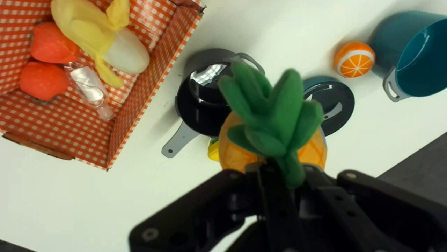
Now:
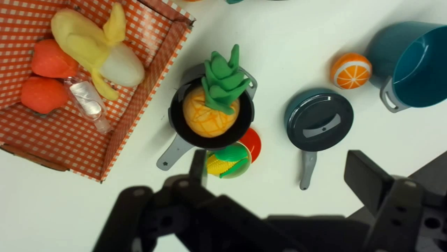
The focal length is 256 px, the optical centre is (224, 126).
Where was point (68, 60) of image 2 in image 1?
[69, 45]
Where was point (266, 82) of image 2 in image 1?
[271, 69]
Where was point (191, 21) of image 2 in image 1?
[202, 8]
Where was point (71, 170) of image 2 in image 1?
[76, 158]
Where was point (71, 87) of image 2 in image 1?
[72, 73]
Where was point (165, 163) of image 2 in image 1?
[170, 150]
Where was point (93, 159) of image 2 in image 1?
[97, 147]
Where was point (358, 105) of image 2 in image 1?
[359, 93]
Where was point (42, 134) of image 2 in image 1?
[44, 122]
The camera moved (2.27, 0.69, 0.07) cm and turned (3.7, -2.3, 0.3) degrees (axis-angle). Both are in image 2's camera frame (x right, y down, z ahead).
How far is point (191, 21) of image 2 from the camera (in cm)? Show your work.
Same point in image 1: (202, 8)
Lens distortion: small
Corrected for the turn = (202, 8) rotated by (-3.7, 2.3, -0.3) degrees = (212, 28)
Disparity in x = 212 - 191 = 21 px
Pixels from centre = 212 - 224 = -12 px
Depth = (focal length * move right - pixels from centre * move ahead) / disparity = (256 * 2.27 - (-12) * 0.07) / 21 = (581.12 - (-0.84)) / 21 = 581.96 / 21 = 27.7 cm
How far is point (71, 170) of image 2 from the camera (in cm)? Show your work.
Same point in image 1: (76, 158)
Lens distortion: small
Corrected for the turn = (76, 158) rotated by (-3.7, 2.3, -0.3) degrees = (88, 175)
Disparity in x = 88 - 71 = 17 px
Pixels from centre = 88 - 224 = -136 px
Depth = (focal length * move right - pixels from centre * move ahead) / disparity = (256 * 2.27 - (-136) * 0.07) / 17 = (581.12 - (-9.52)) / 17 = 590.64 / 17 = 34.7 cm
